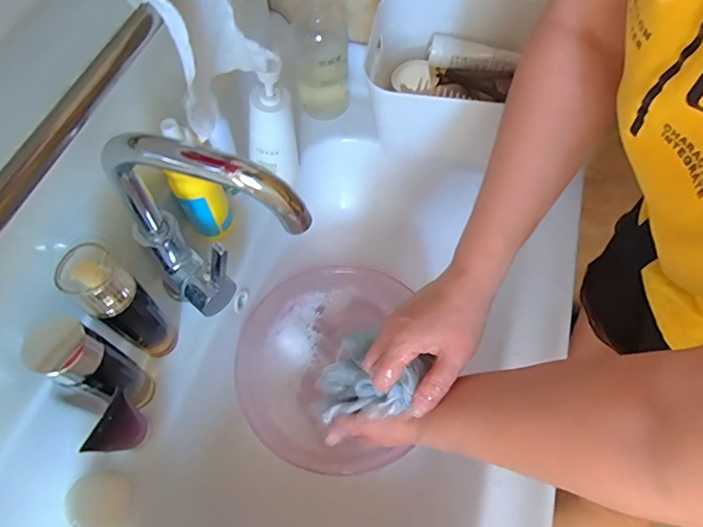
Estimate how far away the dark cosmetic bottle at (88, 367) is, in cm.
41.2
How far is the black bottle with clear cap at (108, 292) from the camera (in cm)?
43.7
